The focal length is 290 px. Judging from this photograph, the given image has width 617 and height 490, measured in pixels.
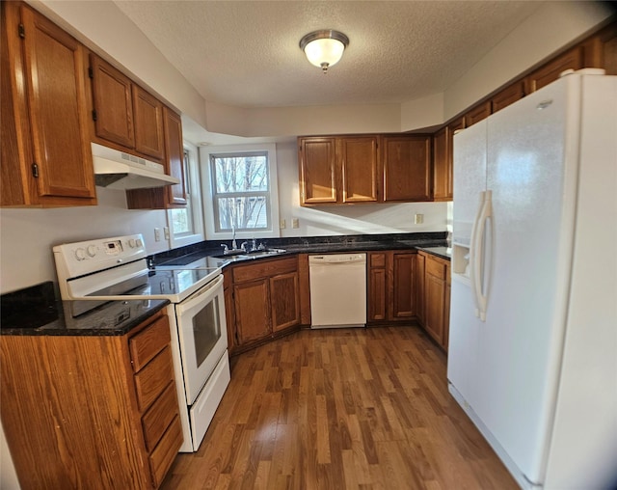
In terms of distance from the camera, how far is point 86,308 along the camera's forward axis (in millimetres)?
1325

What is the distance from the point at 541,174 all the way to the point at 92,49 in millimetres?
2128

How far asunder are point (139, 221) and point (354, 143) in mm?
2222

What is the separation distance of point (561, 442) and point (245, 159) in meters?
3.42

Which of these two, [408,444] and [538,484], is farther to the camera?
[408,444]

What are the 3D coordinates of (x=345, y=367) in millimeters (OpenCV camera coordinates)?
(306, 1014, 2379)

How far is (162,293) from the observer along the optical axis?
1.51m

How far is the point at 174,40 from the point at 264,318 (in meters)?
2.29

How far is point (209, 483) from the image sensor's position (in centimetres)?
142

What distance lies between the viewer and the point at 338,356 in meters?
2.57

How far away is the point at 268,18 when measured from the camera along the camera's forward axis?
5.36 ft

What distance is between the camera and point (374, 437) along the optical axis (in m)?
1.66

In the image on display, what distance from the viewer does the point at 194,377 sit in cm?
162

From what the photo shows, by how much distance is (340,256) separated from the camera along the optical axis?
3.02 metres

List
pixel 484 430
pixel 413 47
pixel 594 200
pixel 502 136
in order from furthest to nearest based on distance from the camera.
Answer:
pixel 413 47 > pixel 484 430 > pixel 502 136 > pixel 594 200

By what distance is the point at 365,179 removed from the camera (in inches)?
125

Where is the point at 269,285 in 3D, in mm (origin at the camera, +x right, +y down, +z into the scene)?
(-387, 406, 2857)

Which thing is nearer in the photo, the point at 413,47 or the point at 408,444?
the point at 408,444

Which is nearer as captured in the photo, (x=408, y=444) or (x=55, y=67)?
(x=55, y=67)

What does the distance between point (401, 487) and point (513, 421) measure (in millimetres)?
613

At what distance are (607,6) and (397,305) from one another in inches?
99.9

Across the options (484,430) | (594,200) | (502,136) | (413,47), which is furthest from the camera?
(413,47)

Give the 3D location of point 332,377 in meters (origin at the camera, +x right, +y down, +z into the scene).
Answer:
(0.18, 1.04, 2.25)
